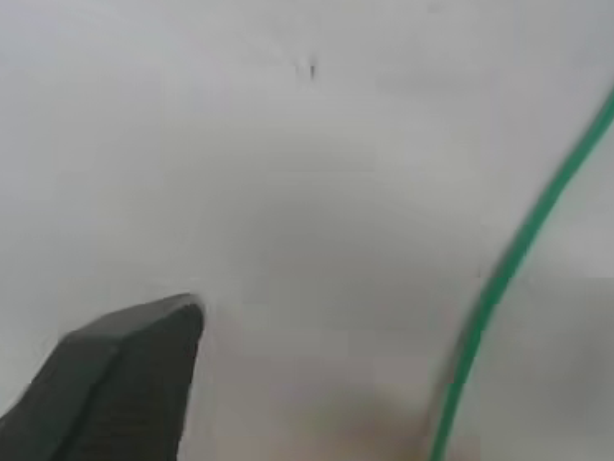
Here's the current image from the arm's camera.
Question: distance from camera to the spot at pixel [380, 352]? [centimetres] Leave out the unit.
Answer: 11.1

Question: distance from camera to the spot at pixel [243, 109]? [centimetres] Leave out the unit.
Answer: 11.9

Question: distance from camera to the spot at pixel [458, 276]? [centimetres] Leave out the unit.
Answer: 10.9

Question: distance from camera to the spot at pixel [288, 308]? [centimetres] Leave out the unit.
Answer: 11.5

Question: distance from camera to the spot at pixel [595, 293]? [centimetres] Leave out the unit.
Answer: 10.3

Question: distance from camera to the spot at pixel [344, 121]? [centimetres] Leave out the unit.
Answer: 11.5

